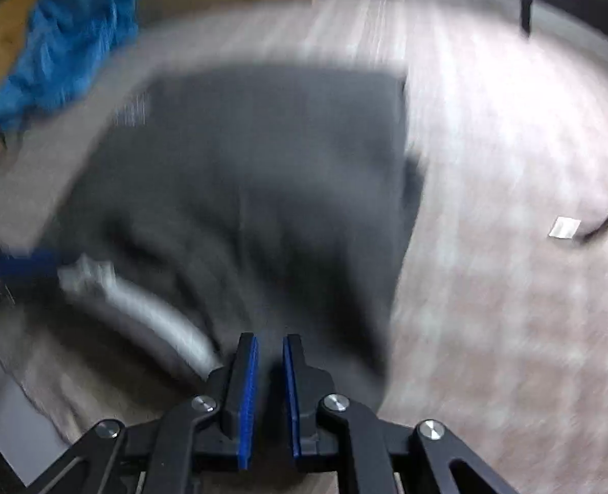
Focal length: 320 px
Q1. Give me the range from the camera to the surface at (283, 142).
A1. 0.168 m

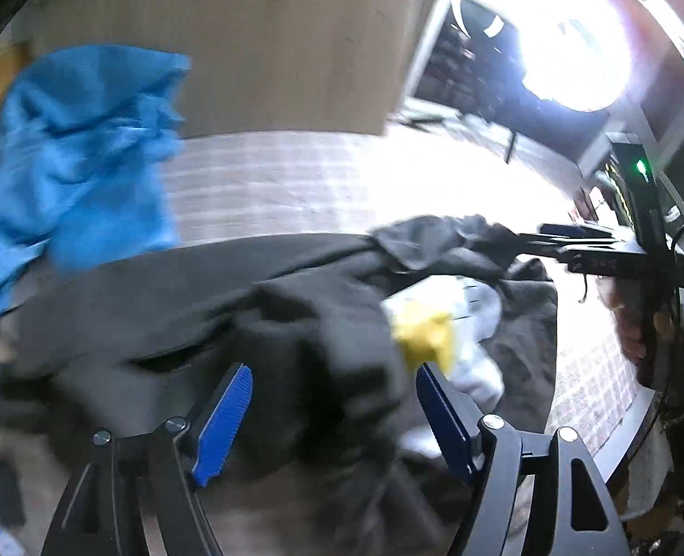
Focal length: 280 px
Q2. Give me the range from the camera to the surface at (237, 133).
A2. 0.343 m

